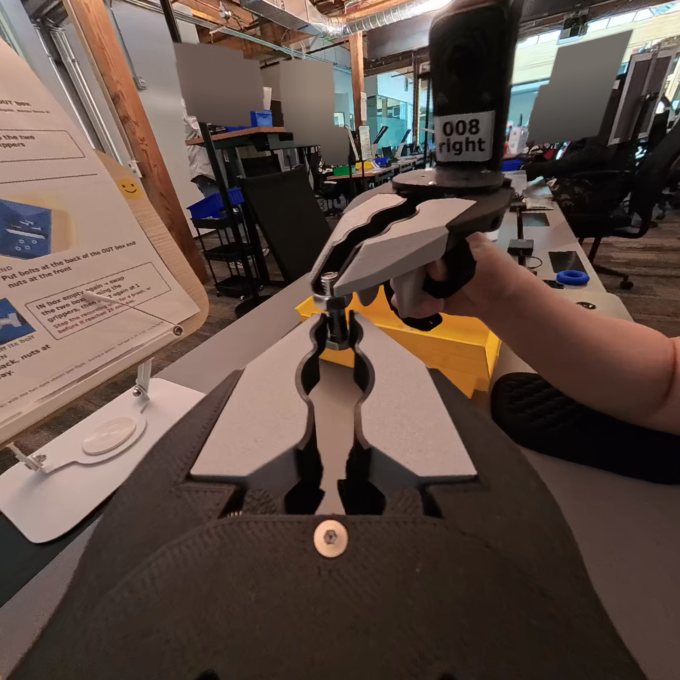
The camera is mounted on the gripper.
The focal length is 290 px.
Q: is the nut at (335,304) further away than 0.08 meters from cam
Write 1 for yes and 0 for no.
A: 1
Q: hey which is further back, the white stand at (78,464) or the silver bolt at (336,327)
A: The white stand
Q: Along the camera's depth axis, how much farther is the spot at (327,189) than the yellow bin at (434,349)?
A: 4.161 meters
Q: The nut at (335,304) from the yellow bin at (434,349), distance?
A: 0.268 meters
Q: Is the spot at (150,508) less than 0.09 meters from the camera? Write 1 for yes and 0 for no.
A: 1
